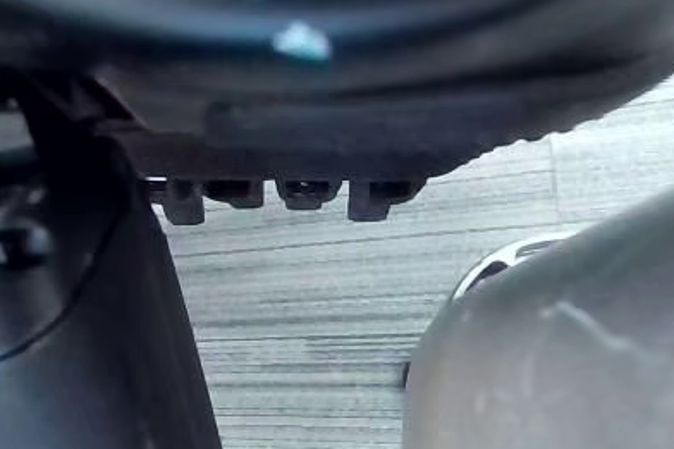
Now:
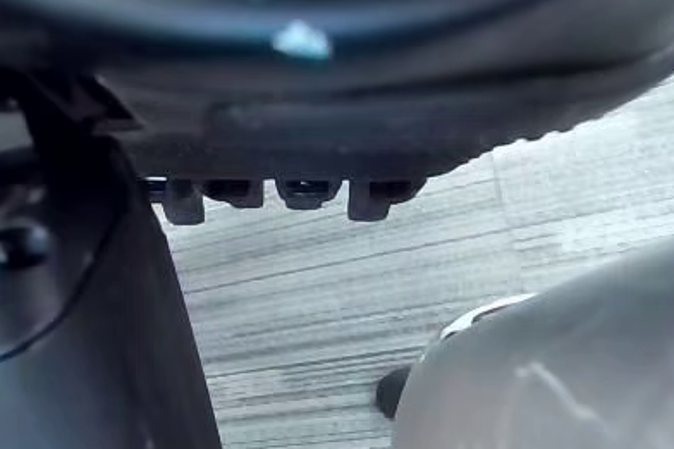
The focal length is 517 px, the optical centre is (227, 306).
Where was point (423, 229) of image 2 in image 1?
[469, 214]
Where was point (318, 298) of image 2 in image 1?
[353, 272]
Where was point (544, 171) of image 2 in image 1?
[603, 167]
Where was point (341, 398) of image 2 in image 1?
[365, 375]
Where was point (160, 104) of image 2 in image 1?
on the gripper
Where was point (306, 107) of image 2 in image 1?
on the gripper
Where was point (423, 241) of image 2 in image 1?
[469, 226]
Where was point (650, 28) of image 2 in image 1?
on the gripper
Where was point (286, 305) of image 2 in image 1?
[318, 276]
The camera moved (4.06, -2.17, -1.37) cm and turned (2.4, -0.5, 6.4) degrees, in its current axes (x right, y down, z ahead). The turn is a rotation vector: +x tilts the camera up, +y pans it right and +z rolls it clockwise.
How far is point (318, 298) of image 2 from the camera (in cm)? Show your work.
Match in image 1: (353, 272)
Lens distortion: small
Corrected for the turn = (353, 272) rotated by (-2.4, 0.5, -6.4) degrees = (354, 280)
Parallax in x = 354 − 318 = 36 px
Pixels from centre = 354 − 227 = 127 px
Depth = (focal length × move right − pixels from centre × move ahead) ÷ parallax = (517 × 4.06 − 127 × (-1.37)) ÷ 36 = (2099.02 − (-173.99)) ÷ 36 = 2273.01 ÷ 36 = 63.1 cm
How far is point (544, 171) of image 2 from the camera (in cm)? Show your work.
Match in image 1: (603, 167)
Lens distortion: small
Corrected for the turn = (603, 167) rotated by (-2.4, 0.5, -6.4) degrees = (589, 148)
Parallax in x = 589 − 544 = 45 px
Pixels from centre = 589 − 227 = 362 px
Depth = (focal length × move right − pixels from centre × move ahead) ÷ parallax = (517 × 4.06 − 362 × (-1.37)) ÷ 45 = (2099.02 − (-495.94)) ÷ 45 = 2594.96 ÷ 45 = 57.7 cm
